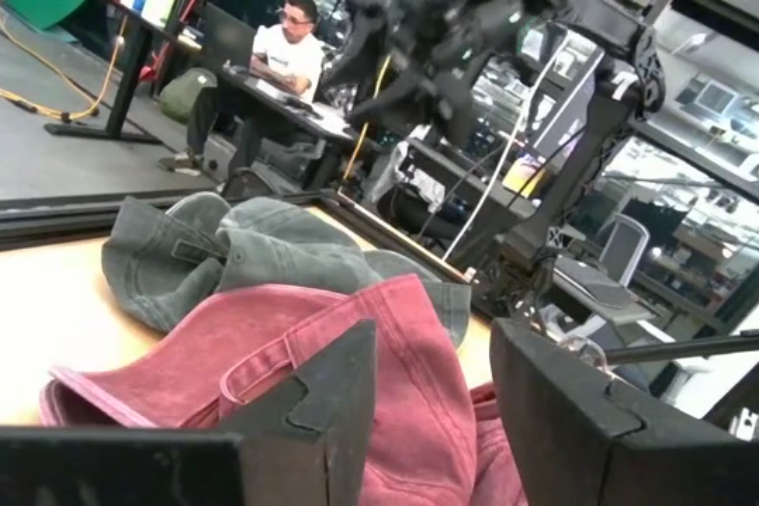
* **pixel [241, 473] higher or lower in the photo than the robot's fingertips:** lower
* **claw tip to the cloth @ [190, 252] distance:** 33.4cm
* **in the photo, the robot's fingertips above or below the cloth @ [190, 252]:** below
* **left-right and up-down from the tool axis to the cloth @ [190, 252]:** 17.6cm to the left, then 7.5cm down
